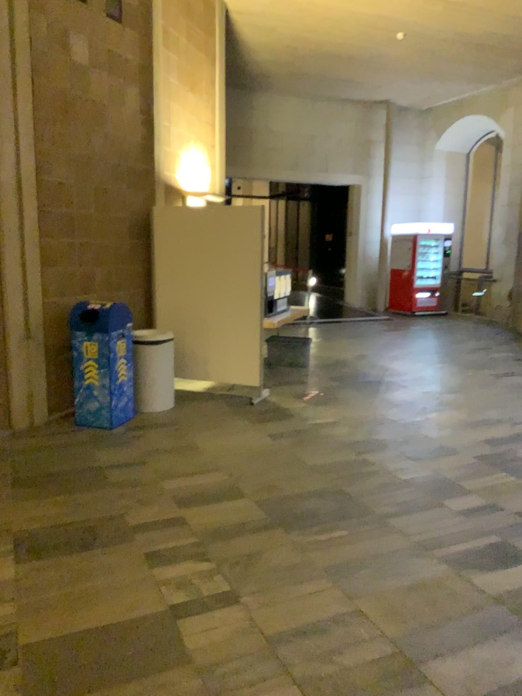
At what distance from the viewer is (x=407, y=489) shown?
375 cm

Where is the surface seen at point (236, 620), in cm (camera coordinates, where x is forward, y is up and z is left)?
(243, -117, 10)

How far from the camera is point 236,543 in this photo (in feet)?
9.93

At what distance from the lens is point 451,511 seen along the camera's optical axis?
11.3 feet

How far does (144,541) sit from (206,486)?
756 millimetres

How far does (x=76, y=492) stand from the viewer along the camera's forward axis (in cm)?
362

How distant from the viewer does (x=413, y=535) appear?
3148 millimetres

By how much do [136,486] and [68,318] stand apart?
1.90 metres

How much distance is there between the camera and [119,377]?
489 cm

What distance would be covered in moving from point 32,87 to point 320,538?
3.98 m

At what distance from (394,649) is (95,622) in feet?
3.96

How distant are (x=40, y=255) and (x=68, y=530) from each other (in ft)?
8.32

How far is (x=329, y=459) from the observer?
424 centimetres

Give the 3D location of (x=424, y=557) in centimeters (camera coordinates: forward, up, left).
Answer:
(293, -109, -83)

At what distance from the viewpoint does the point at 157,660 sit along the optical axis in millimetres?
2184

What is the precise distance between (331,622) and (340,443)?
2.20 m

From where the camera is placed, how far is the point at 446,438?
4641 mm

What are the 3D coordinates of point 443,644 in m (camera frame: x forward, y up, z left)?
(2.28, -1.19, -0.72)
